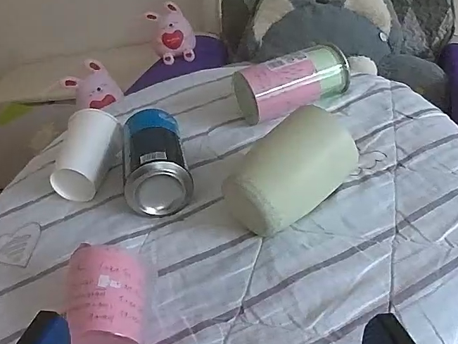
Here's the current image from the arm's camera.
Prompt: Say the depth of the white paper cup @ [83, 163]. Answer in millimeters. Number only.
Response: 433

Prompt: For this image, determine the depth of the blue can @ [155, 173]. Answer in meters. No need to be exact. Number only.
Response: 0.38

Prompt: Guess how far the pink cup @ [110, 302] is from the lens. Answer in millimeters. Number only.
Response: 277

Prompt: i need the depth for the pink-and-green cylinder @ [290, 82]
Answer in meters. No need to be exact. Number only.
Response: 0.47

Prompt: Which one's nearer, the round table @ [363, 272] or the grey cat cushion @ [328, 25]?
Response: round table

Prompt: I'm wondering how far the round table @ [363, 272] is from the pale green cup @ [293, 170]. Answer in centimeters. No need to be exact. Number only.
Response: 10

